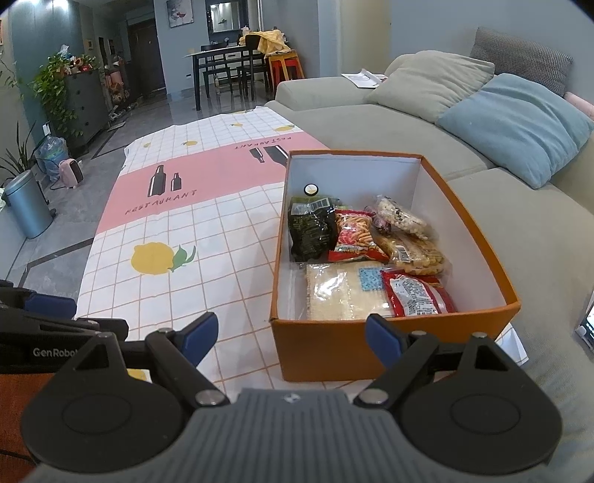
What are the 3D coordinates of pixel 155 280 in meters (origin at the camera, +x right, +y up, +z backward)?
(-0.201, -0.042, -0.370)

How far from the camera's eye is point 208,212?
49.1 cm

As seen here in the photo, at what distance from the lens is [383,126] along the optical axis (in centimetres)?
80.9

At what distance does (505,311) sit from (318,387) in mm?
189

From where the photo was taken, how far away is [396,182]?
1.379 feet

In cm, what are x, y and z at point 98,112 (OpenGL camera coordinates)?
(-249.3, 177.4, -257.9)

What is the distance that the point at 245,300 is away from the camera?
339 millimetres

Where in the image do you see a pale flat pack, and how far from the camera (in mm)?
(342, 292), 310 mm

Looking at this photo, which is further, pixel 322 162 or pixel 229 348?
pixel 322 162

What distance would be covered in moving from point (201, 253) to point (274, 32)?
3.162m

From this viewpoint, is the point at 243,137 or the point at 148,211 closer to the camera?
the point at 148,211

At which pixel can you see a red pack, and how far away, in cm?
(418,295), 26.6 cm

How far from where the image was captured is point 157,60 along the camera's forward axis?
3.810 meters

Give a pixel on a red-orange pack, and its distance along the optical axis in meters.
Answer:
(355, 238), 0.330 meters

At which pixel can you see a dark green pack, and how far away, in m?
(310, 232), 0.339 m

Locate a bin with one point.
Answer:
[26, 204]

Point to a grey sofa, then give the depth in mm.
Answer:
[371,123], 835 mm

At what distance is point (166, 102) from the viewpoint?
3664 mm

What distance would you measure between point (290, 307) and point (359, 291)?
82 millimetres

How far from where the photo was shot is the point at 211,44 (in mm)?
3628

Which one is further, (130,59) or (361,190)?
(130,59)

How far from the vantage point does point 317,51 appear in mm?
2176

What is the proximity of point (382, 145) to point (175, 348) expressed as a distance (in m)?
0.746
